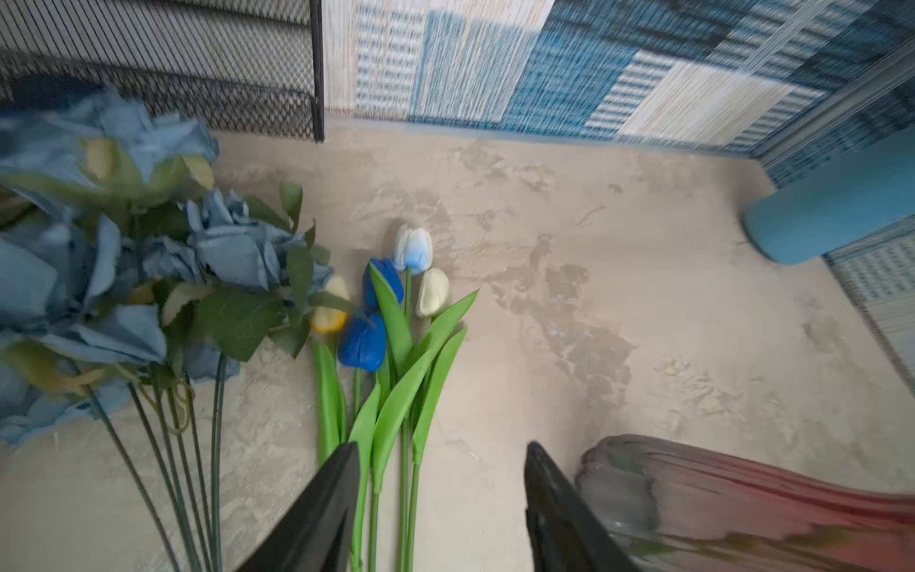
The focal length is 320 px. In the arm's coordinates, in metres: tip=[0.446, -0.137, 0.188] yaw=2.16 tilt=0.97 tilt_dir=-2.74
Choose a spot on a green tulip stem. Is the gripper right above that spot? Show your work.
Green tulip stem: pixel (376, 493)
Going straight down, the gripper lands at: (379, 458)
Gap right in the picture ~ 0.001 m
Gap up in the picture ~ -0.021 m
Picture right, in the arm's axes = (cos(yaw), sin(yaw)) = (cos(2.16), sin(2.16)) = (-0.556, 0.831)
Picture up, in the arm's axes = (-sin(yaw), cos(yaw)) = (-0.831, -0.556)
Move = gap right * picture right + gap up * picture up = 0.001 * (-0.556, 0.831) + (-0.021) * (-0.831, -0.556) = (0.017, 0.013) m
New position = tip + move = (0.446, -0.137) + (0.017, 0.013) = (0.463, -0.124) m
Distance to move = sqrt(0.017**2 + 0.013**2) = 0.021 m
Lined up (within 0.02 m)? 0.021 >= 0.02, so no
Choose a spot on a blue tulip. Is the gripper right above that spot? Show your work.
Blue tulip: pixel (363, 340)
Going straight down, the gripper lands at: (379, 458)
Gap right in the picture ~ -0.020 m
Gap up in the picture ~ 0.073 m
Picture right, in the arm's axes = (cos(yaw), sin(yaw)) = (cos(2.16), sin(2.16)) = (-0.556, 0.831)
Picture up, in the arm's axes = (-sin(yaw), cos(yaw)) = (-0.831, -0.556)
Move = gap right * picture right + gap up * picture up = -0.020 * (-0.556, 0.831) + 0.073 * (-0.831, -0.556) = (-0.050, -0.057) m
New position = tip + move = (0.446, -0.137) + (-0.050, -0.057) = (0.396, -0.194) m
Distance to move = sqrt((-0.050)**2 + (-0.057)**2) = 0.076 m
Lined up (within 0.02 m)? 0.076 >= 0.02, so no
